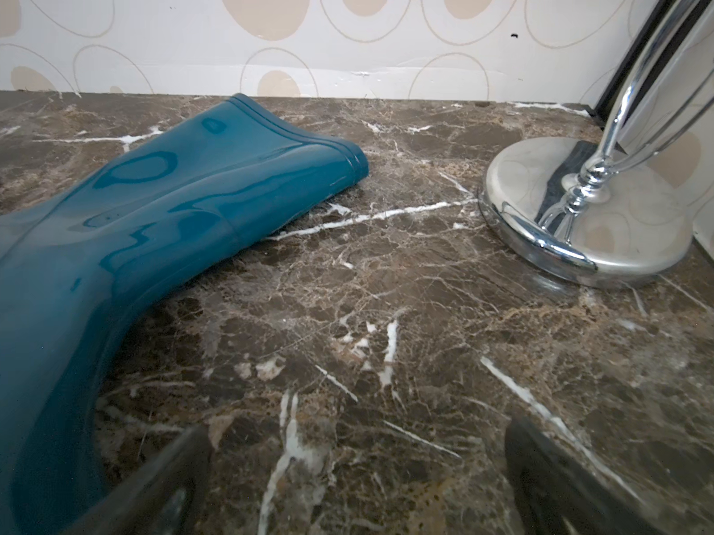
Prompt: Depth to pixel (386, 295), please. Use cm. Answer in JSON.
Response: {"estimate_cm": 20.2}

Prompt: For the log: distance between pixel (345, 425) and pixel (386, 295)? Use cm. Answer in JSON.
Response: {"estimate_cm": 7.9}

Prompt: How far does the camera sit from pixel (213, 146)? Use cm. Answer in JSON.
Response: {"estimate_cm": 25.7}

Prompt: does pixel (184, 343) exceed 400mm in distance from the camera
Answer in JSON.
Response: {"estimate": false}

